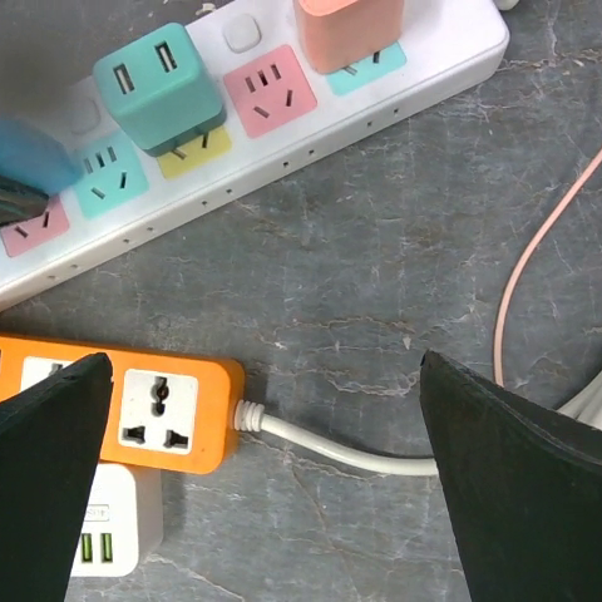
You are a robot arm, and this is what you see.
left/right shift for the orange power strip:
3.9 cm left
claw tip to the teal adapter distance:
11.7 cm
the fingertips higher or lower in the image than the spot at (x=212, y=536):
higher
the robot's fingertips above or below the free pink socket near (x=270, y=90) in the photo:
below
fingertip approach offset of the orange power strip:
3.7 cm
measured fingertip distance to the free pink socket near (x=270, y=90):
14.3 cm
